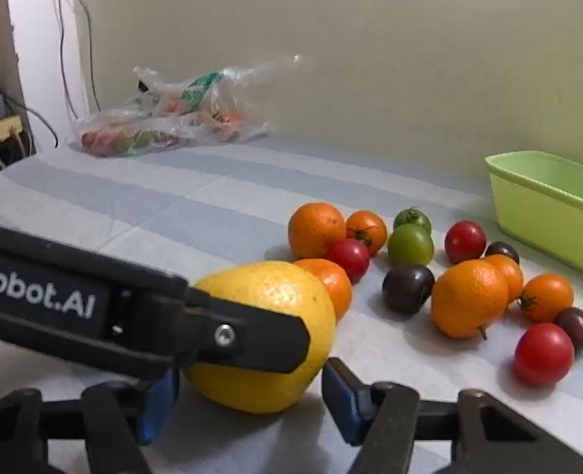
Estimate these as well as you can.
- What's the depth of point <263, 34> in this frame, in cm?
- 50.7cm from the camera.
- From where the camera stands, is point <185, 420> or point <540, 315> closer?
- Point <185, 420>.
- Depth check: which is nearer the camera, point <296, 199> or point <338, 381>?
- The closer one is point <338, 381>.
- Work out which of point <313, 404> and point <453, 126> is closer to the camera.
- That would be point <313, 404>.
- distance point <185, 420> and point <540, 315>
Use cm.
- I'd say 19.4cm.
